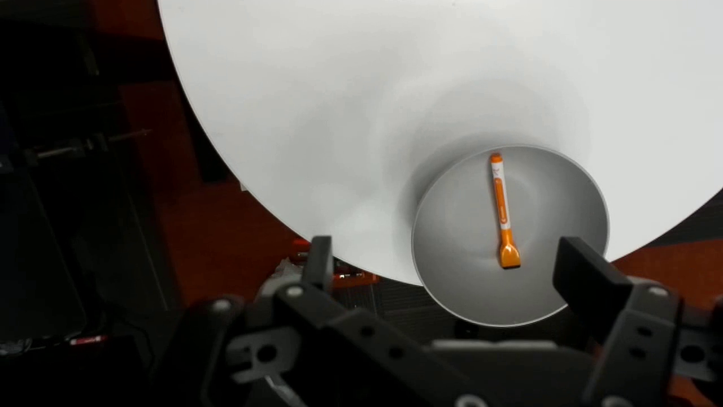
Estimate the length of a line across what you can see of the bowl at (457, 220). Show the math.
Actual size ≈ 16.4 cm
Edge pixels: (449, 311), (562, 156)
Size in the image = √((562 − 449)² + (311 − 156)²) = 192 px
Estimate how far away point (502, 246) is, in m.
0.401
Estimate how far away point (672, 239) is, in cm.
124.4
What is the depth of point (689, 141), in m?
0.402
